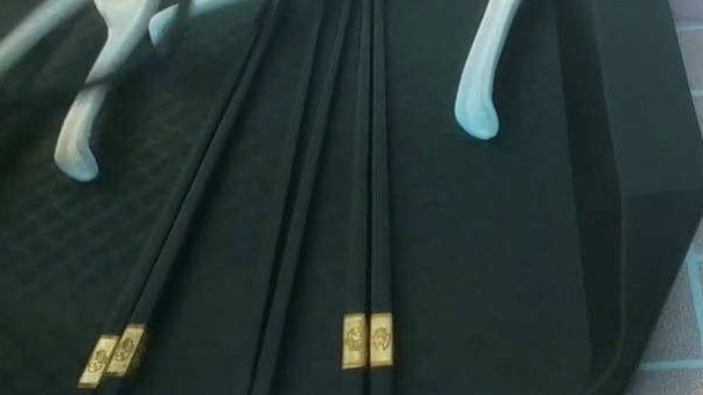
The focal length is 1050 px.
<question>Could you tell me how far apart the spot at pixel (615, 4) and the spot at pixel (635, 258) really are?</question>
<answer>In the real scene, the spot at pixel (615, 4) and the spot at pixel (635, 258) are separated by 9.6 cm, point to point.</answer>
<question>Calculate the distance from the spot at pixel (104, 157) to the tray at (618, 112).</question>
<answer>The estimated distance from the tray at (618, 112) to the spot at pixel (104, 157) is 20.4 cm.</answer>
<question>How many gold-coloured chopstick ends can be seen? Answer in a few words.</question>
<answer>Four gold ends</answer>
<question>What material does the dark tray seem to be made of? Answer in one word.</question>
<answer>Plastic</answer>
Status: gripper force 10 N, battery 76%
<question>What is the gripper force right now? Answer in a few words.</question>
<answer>10 N</answer>
<question>In this picture, how far from the camera is the tray at (618, 112)?</question>
<answer>The camera sees the tray at (618, 112) at a depth of 28.3 cm.</answer>
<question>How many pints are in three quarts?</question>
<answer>There are six pints in three quarts.</answer>
<question>What's the z-distance of the spot at pixel (280, 302) from the camera?</question>
<answer>Along the camera's viewing axis, the spot at pixel (280, 302) is 32.0 cm out.</answer>
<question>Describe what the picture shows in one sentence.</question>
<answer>Black chopsticks, some with gold-coloured ends, lie on a dark tray along with some curved white objects that look like handles.</answer>
